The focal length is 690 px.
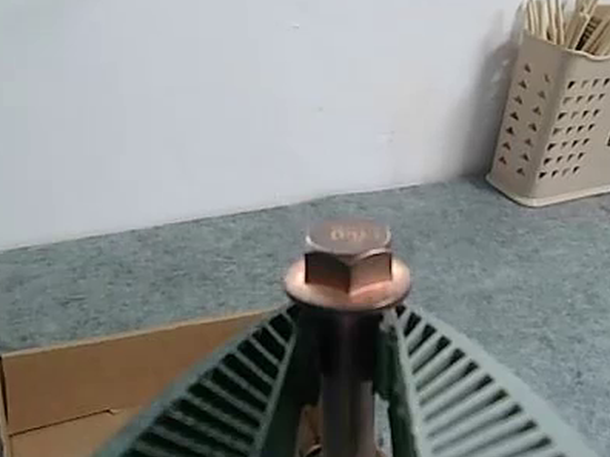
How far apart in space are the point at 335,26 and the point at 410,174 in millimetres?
180

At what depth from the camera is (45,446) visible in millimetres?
368

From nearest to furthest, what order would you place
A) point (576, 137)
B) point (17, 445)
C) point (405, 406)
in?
1. point (405, 406)
2. point (17, 445)
3. point (576, 137)

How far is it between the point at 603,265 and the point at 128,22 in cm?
42.8

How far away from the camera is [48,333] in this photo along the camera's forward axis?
44.2 cm

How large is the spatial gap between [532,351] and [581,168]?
0.27 metres

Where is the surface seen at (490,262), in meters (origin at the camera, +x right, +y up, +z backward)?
(0.154, -0.028, -0.569)

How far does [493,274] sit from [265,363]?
471 millimetres

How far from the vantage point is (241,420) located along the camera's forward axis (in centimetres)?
10.0

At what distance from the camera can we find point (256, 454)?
93mm

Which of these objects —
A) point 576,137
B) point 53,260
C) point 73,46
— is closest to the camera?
point 73,46

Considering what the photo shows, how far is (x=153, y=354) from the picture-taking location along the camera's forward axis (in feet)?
1.26

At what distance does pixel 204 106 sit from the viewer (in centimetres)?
52.2

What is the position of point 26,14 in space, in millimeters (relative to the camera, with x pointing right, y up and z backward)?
(-167, 129, -435)

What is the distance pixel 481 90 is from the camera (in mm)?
651

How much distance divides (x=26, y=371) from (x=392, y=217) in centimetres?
34.0

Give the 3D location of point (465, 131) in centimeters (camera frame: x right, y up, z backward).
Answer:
(15.8, 9.6, -67.0)

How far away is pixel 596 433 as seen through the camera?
1.375 ft

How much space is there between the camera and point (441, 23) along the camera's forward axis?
1.928ft

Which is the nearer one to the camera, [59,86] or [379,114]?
[59,86]

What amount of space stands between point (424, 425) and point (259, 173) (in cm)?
49.1

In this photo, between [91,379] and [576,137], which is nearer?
[91,379]

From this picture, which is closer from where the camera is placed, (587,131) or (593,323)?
(593,323)
